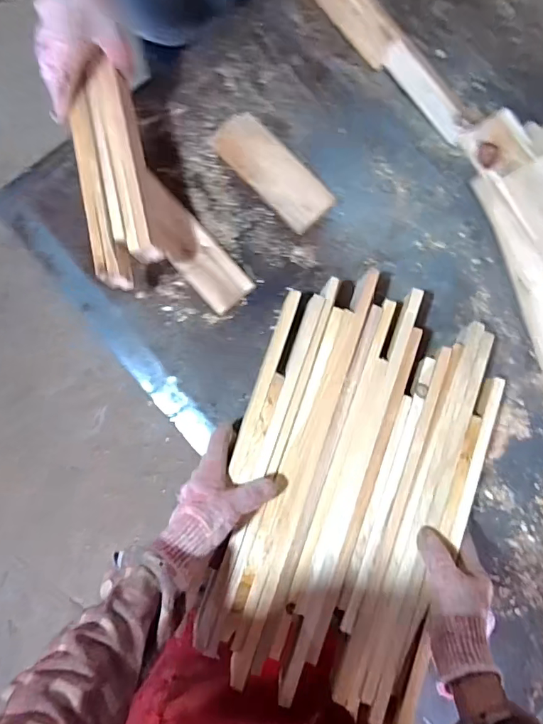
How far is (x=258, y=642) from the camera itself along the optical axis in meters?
0.52

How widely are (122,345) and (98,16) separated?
38.7 centimetres

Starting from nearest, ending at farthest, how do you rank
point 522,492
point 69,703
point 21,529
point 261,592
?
point 69,703
point 261,592
point 522,492
point 21,529

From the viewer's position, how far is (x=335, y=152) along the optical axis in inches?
26.44

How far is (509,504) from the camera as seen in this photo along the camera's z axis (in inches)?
23.86

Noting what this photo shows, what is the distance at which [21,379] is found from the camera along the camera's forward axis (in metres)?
1.23

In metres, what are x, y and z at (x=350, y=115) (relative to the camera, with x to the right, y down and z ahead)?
(0.114, -0.356, 0.680)

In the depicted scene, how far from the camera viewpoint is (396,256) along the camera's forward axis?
65.5cm

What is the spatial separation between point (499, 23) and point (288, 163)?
42.0 centimetres

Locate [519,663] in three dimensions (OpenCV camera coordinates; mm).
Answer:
(303, 368, 575)

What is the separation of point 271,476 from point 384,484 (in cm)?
13.2

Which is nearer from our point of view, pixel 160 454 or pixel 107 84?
pixel 107 84

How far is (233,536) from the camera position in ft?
1.75

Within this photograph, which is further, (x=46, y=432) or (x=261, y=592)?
(x=46, y=432)

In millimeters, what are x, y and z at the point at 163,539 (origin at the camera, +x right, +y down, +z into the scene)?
(-108, 177, 471)

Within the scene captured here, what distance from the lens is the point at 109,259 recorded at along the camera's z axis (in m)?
0.54

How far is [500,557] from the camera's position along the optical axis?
23.52 inches

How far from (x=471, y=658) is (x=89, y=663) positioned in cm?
34.1

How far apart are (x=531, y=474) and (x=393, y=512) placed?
21.1cm

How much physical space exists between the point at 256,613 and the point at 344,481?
176 millimetres

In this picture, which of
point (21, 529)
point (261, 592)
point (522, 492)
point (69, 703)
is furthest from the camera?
point (21, 529)

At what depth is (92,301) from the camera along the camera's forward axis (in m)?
0.64

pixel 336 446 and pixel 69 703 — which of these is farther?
pixel 336 446
